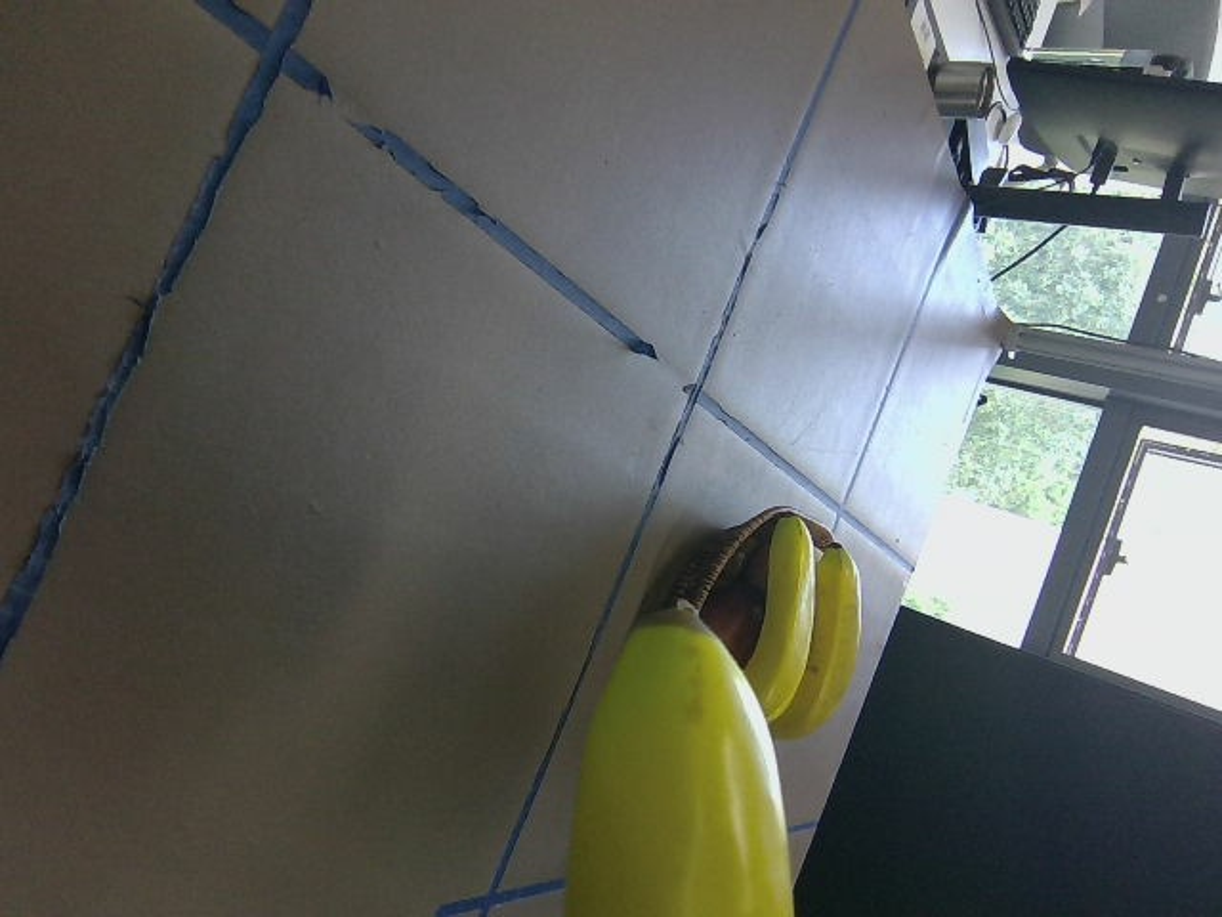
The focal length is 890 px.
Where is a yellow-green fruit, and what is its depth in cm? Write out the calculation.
Pixel: (837, 591)
Edge pixels: (800, 736), (853, 560)
Apparent size = √((853 − 800)² + (736 − 560)²) = 184 px
Physical size ≈ 15.4 cm
Distance from the camera = focal length × physical size / apparent size = 890 × 15.4 / 184 = 74.5 cm
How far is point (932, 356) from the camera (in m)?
1.113
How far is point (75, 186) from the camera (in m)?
0.297
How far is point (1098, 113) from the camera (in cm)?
98.1
